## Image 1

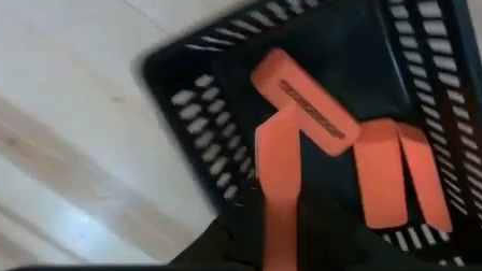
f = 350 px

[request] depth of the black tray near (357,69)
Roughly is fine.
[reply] about 175 millimeters
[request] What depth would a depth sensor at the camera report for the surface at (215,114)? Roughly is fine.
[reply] about 175 millimeters
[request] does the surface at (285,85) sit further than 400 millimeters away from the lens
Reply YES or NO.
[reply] NO
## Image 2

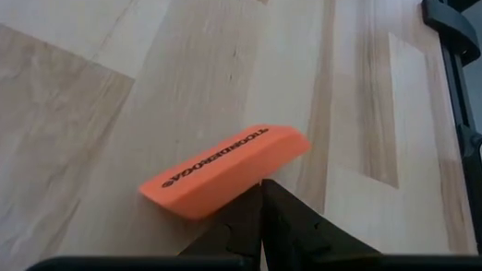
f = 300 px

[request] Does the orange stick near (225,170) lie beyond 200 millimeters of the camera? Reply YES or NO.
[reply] NO
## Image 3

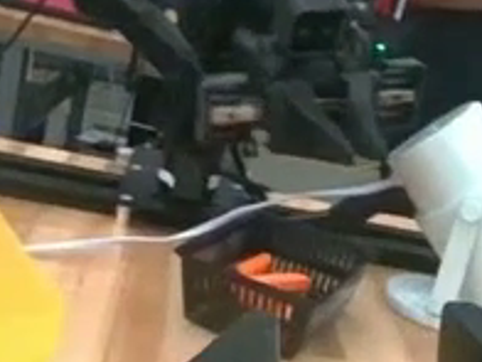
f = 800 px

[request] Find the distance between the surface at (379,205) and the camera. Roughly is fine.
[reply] about 745 millimeters
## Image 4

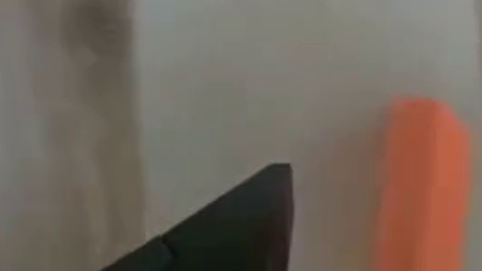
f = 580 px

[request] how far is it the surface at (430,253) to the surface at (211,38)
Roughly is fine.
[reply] about 71 millimeters
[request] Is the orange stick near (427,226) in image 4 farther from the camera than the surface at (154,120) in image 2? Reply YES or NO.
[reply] YES
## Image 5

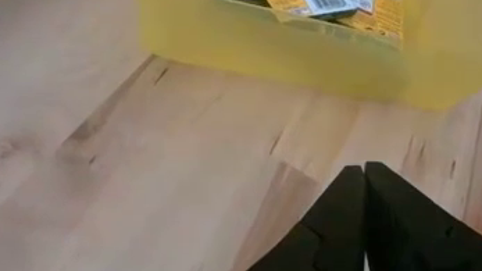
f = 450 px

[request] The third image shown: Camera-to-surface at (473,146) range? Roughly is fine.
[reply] about 630 millimeters
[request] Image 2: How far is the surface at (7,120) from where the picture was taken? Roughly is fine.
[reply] about 88 millimeters
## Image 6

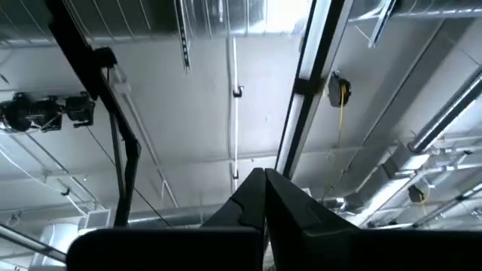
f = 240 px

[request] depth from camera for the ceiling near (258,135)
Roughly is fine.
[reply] about 2832 millimeters
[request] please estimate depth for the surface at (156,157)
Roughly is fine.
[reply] about 3012 millimeters
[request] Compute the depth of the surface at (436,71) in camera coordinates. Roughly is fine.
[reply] about 2408 millimeters
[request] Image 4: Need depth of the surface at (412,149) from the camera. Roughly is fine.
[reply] about 139 millimeters
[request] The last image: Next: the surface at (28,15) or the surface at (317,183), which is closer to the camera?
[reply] the surface at (28,15)
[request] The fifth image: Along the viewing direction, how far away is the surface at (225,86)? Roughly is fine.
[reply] about 289 millimeters
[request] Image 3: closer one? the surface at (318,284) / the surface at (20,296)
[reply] the surface at (20,296)
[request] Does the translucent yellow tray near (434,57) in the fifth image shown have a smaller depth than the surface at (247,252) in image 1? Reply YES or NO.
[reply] NO
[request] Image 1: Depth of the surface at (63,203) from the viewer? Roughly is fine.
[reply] about 235 millimeters
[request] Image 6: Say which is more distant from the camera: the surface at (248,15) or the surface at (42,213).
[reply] the surface at (42,213)
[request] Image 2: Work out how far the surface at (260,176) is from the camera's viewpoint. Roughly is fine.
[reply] about 101 millimeters
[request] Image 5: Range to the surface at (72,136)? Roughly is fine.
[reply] about 248 millimeters
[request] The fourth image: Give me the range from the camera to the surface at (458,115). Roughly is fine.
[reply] about 146 millimeters
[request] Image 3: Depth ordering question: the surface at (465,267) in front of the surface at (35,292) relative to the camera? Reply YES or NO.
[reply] NO
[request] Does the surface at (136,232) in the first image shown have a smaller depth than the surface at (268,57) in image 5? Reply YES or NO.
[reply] YES
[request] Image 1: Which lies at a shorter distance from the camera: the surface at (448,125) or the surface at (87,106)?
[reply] the surface at (448,125)
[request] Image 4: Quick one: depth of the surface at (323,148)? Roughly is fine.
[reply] about 138 millimeters
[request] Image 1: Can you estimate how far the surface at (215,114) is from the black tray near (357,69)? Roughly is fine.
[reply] about 75 millimeters
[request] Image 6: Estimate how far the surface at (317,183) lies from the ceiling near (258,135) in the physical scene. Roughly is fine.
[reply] about 1789 millimeters
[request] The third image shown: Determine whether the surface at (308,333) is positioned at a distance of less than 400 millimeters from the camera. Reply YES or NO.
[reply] NO
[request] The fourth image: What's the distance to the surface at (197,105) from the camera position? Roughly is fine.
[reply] about 132 millimeters
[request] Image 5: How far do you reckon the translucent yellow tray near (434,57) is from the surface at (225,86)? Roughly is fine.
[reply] about 135 millimeters
